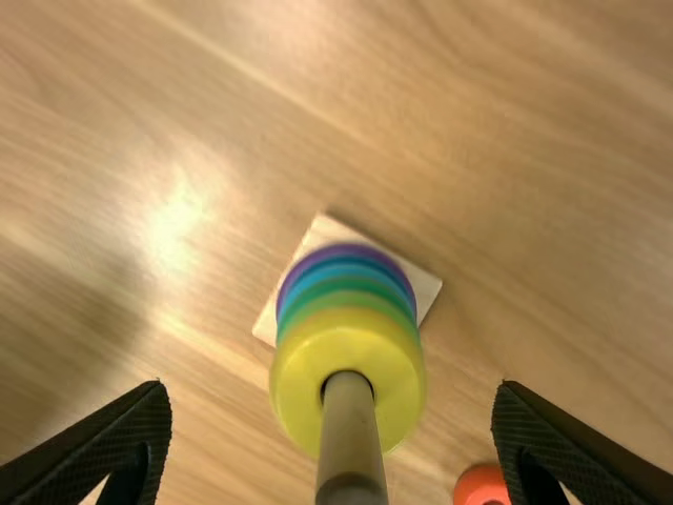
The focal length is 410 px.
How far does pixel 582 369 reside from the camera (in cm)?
26.1

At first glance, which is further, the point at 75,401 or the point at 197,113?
the point at 75,401

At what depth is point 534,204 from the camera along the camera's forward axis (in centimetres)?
25.0

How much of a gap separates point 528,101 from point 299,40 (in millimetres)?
142

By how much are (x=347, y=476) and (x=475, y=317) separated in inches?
7.85

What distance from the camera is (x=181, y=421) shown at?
27.0 cm

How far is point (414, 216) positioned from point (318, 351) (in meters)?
0.15

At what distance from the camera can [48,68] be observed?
0.25 m

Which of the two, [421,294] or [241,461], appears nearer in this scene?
[421,294]

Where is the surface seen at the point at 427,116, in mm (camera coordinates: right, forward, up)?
(59, 245, 83)

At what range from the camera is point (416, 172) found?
0.818 ft

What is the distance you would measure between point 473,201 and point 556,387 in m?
0.13

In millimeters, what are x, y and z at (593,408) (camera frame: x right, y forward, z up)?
(172, 263, -101)

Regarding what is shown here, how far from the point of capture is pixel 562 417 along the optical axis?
7.2 centimetres

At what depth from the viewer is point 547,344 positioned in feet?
0.85

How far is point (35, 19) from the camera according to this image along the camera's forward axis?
0.799ft

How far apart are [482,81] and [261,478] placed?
0.29 m

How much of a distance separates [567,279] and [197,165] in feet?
0.79

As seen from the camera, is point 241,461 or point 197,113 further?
point 241,461

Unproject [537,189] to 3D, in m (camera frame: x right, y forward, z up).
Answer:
(0.128, 0.249, 0.039)

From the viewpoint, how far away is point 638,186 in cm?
24.7
